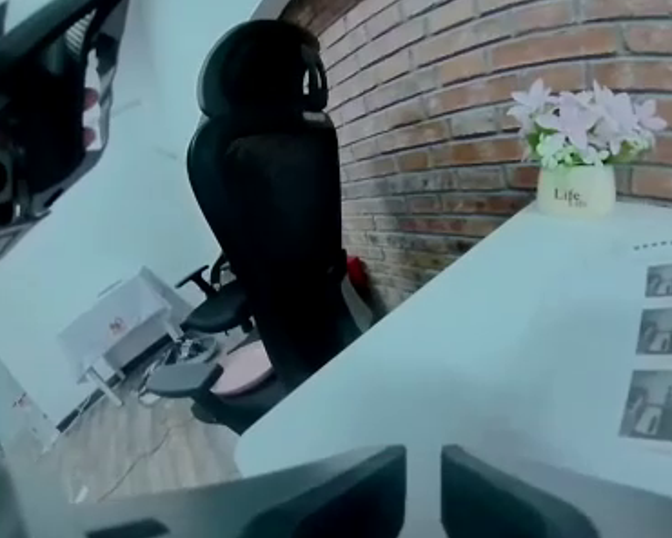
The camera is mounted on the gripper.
Q: Tell me how far into the scene point (173, 404) sits, measured from the camera. Answer in inches. Return JSON.
A: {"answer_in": 75.6}
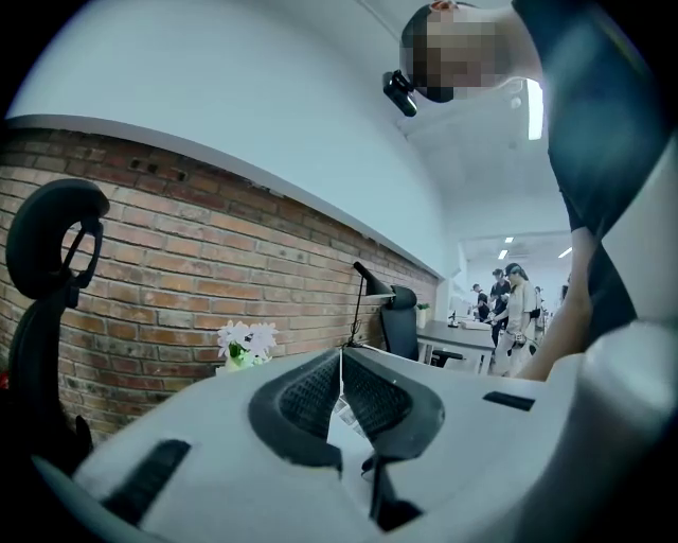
Q: Tell me how far into the scene point (424, 291) sits, measured from the camera. Answer in inches. Return JSON.
A: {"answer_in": 76.5}
